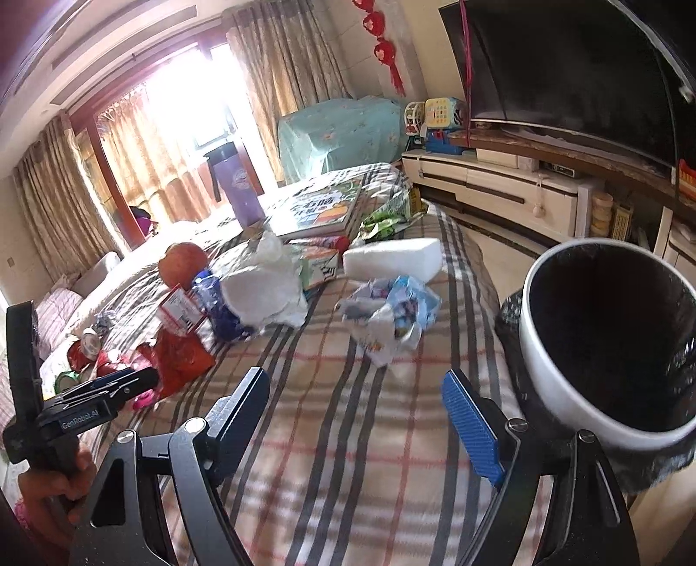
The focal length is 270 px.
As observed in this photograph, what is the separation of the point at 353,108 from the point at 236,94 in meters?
1.15

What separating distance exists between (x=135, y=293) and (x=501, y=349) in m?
0.69

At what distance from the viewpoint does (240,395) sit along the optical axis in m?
0.09

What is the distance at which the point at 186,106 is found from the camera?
2295 mm

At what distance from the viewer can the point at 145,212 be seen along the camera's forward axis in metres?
2.49

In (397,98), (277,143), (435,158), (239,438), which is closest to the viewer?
(239,438)

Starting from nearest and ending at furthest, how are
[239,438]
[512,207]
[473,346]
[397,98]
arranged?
[239,438] → [473,346] → [512,207] → [397,98]

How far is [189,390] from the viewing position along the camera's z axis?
212mm

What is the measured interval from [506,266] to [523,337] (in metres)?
0.95

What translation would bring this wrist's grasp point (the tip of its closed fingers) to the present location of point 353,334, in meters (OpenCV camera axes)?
(-0.001, -0.013, 0.051)

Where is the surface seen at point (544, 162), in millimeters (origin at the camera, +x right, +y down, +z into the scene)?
(823, -586, 822)

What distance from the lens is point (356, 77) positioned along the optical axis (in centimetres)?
191.6

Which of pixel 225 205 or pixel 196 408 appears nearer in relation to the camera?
pixel 196 408

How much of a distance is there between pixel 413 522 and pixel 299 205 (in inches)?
18.18

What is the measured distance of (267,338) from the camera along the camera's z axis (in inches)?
9.46

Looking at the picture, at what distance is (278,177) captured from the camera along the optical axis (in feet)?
7.37

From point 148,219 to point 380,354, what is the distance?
364.1 cm

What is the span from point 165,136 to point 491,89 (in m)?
3.74

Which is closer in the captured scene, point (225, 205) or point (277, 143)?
point (277, 143)

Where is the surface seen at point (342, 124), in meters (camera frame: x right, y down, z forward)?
(-0.075, -1.197, 1.564)

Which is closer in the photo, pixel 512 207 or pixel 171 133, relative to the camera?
pixel 512 207

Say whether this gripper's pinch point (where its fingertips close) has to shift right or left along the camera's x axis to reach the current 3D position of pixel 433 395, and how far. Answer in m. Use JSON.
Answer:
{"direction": "right", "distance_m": 0.050}

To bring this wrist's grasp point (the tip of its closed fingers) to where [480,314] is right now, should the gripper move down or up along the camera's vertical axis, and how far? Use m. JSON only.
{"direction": "up", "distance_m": 0.025}

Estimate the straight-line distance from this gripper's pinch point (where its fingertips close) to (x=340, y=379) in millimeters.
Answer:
62

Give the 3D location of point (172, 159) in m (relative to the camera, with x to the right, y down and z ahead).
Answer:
(-2.453, -1.899, 2.659)

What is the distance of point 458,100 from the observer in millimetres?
1110

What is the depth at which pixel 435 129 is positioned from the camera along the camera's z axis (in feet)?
4.22
